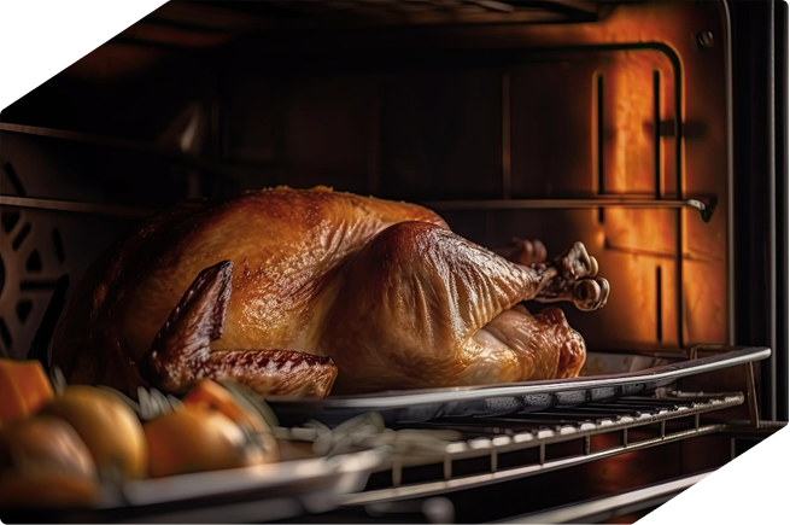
line length the metal baking tray at [521, 394] to the round vegetable at [104, 430]: 1.1 ft
distance the surface at [589, 47] to the surface at [98, 132]: 1.6 ft
the round vegetable at [104, 430] z-depth: 3.0 ft
camera-to-metal baking tray at [521, 394] distance: 3.7 ft
distance between the surface at [240, 25] and the surface at [688, 175]: 1.5 ft
the surface at [240, 25] range from camera: 5.4 ft
depth of the surface at [98, 132]: 4.9 ft
